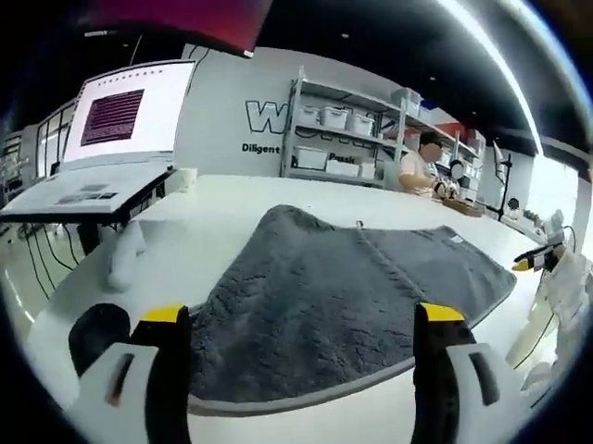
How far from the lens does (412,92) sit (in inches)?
96.65

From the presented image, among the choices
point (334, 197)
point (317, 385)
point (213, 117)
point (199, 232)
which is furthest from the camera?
point (213, 117)

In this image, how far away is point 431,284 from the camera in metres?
0.258

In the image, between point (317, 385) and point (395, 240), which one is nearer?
point (317, 385)

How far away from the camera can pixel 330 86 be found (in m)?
2.129

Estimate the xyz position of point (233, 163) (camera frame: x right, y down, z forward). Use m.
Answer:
(-1.028, -0.912, 2.787)

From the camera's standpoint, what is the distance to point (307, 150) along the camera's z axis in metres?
2.597

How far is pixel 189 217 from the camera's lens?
0.412 m

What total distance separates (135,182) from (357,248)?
37.1 centimetres

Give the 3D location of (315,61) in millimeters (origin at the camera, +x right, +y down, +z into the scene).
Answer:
(259, -2740, 2494)

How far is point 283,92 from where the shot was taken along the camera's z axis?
261.3 centimetres

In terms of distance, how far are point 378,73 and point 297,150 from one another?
240.8cm

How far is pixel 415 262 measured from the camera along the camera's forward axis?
324 millimetres

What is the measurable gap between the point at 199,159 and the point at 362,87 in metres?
3.078

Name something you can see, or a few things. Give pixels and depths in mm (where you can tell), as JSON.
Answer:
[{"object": "dark grey towel", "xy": [344, 302], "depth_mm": 220}, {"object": "laptop", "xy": [89, 175]}]

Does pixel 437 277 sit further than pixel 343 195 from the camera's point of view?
No

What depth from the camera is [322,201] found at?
712 mm

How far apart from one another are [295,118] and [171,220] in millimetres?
2254
